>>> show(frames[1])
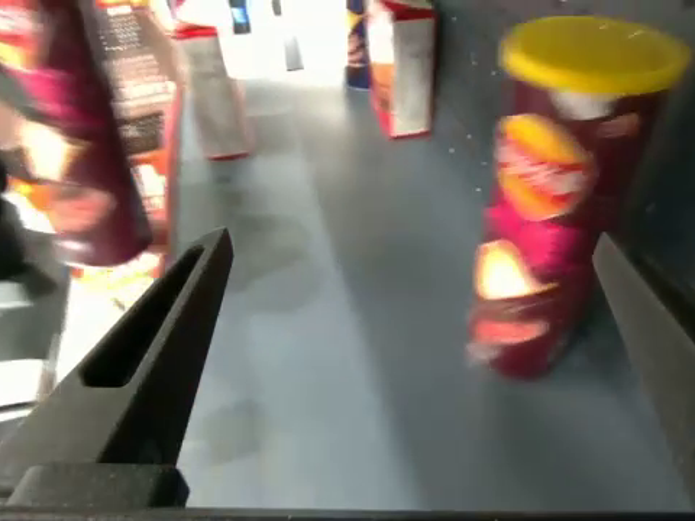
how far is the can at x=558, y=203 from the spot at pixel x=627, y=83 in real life 2.3 inches
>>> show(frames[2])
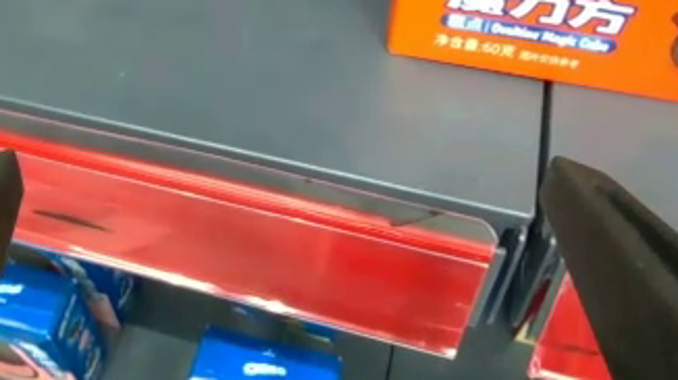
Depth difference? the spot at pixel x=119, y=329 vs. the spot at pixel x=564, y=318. 15.0 inches
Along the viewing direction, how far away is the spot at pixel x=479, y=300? 8.2 inches
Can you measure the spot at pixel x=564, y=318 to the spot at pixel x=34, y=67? 7.3 inches
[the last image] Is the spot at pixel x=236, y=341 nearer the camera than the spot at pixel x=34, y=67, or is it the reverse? the spot at pixel x=34, y=67
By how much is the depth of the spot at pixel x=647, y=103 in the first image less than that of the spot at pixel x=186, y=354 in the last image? 16.4 inches
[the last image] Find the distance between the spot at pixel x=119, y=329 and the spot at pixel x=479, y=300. 18.0 inches
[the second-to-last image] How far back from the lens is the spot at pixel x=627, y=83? 6.6 inches
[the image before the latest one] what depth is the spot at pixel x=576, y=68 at 6.9 inches
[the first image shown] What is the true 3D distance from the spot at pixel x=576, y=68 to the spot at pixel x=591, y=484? 9.2 inches
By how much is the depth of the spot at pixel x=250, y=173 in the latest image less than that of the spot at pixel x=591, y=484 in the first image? 2.7 inches
